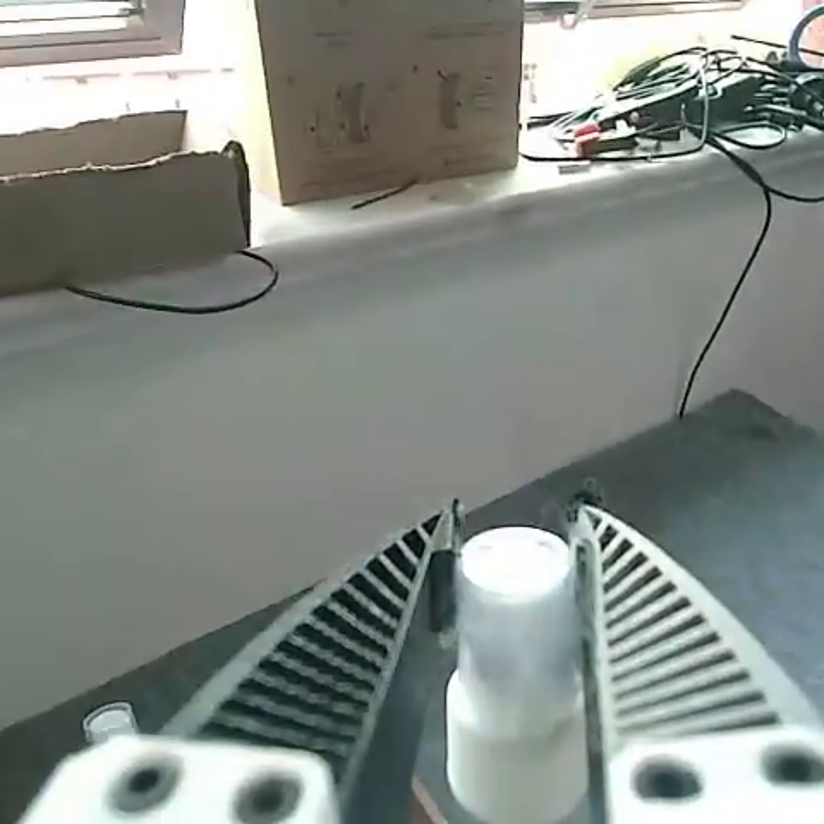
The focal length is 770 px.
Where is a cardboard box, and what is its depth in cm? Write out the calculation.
Position in the image: (373, 95)
Edge pixels: (246, 102), (517, 102)
Apparent size = 517 - 246 = 271 px
True size: about 18.1 cm
Distance = focal length * true size / apparent size = 770 * 18.1 / 271 = 51.4 cm
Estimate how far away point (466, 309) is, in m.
0.548
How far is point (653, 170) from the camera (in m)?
0.581
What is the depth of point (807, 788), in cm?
7.3
